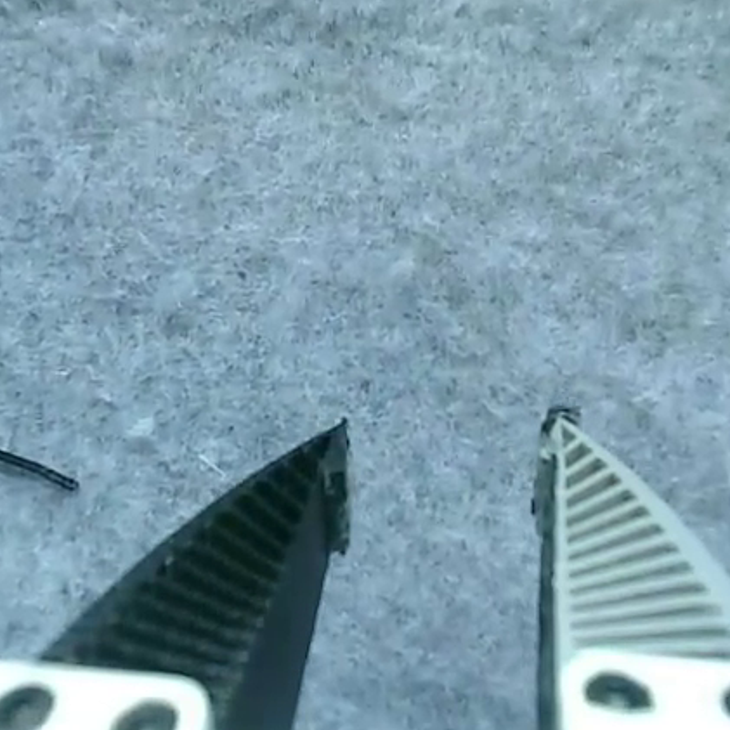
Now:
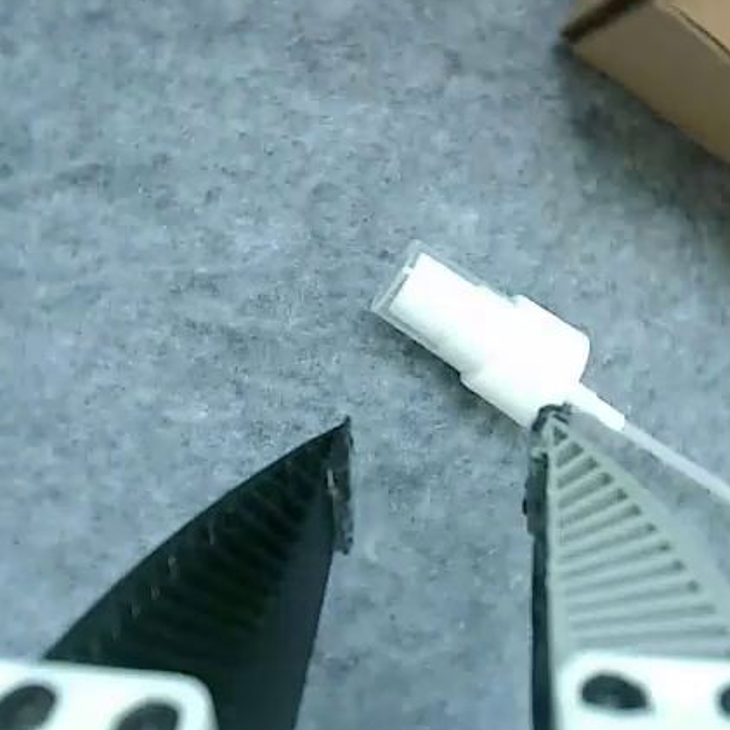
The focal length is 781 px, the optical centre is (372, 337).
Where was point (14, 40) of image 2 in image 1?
out of view
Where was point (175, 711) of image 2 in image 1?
on the gripper
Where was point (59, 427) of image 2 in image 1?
[616, 162]
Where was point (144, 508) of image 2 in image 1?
[723, 237]
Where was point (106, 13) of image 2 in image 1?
out of view
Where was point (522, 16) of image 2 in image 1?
out of view
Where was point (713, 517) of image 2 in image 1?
out of view
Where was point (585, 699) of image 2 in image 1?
on the gripper
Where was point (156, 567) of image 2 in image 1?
on the gripper
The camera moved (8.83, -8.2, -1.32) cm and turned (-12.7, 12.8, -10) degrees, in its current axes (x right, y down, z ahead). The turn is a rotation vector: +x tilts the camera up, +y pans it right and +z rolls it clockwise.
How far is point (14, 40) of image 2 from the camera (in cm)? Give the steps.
In image 1: out of view, so can't triangulate
Estimated depth ≈ 15.5 cm
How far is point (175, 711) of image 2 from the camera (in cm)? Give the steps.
In image 1: it moves with the camera, so can't triangulate
Estimated depth ≈ 7.4 cm
